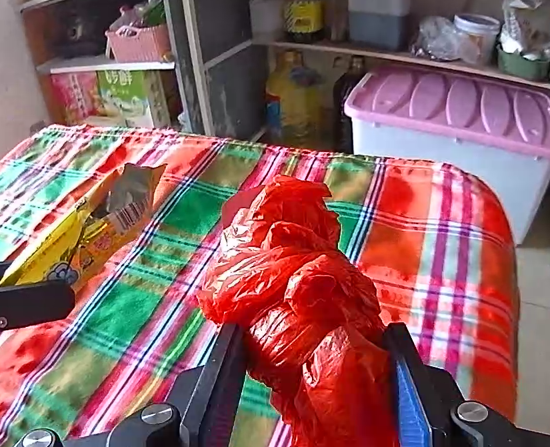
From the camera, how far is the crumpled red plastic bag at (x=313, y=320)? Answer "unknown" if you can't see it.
The depth is 11.1 cm.
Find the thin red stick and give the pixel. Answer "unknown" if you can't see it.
unknown
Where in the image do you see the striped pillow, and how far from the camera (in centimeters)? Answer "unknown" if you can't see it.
unknown
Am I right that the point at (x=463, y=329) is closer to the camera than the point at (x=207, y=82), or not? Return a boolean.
True
